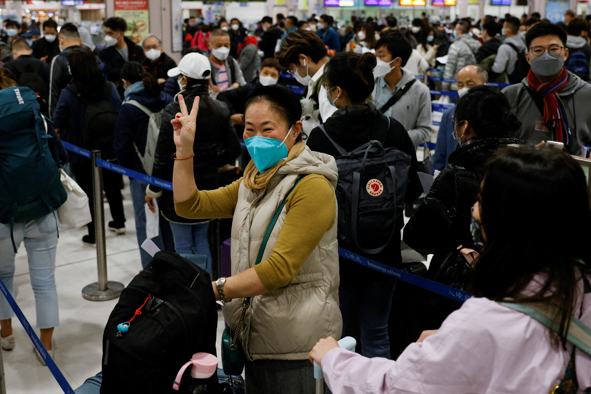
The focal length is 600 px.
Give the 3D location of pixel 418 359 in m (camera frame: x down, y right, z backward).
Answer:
(0.35, 0.26, -1.29)

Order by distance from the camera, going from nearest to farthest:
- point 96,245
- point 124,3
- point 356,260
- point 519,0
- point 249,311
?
point 249,311, point 356,260, point 96,245, point 124,3, point 519,0

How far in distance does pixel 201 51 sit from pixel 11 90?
5601 millimetres

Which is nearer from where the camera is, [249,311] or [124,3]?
[249,311]

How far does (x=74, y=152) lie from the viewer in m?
5.19

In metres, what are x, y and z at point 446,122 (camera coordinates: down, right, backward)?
(-0.52, 1.05, -4.16)

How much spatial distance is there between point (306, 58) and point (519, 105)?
157 centimetres

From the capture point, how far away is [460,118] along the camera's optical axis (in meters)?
2.53

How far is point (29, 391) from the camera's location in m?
3.47

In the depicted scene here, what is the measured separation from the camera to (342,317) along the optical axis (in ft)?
9.80

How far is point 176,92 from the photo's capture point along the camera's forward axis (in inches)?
194

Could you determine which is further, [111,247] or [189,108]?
[111,247]

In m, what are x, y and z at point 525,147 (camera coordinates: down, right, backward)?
(-0.11, 0.52, -1.34)

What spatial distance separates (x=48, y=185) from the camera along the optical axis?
3.50 metres

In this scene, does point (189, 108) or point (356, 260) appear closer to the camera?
point (356, 260)

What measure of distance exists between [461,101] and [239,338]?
135 cm

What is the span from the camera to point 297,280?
2033mm

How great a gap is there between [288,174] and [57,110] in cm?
375

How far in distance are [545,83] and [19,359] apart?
365 cm

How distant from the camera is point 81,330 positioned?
4129 millimetres

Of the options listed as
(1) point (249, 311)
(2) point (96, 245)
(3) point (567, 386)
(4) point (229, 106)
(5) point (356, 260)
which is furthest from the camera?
(4) point (229, 106)

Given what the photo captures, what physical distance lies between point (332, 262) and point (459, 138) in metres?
0.91

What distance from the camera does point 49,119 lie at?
423 cm
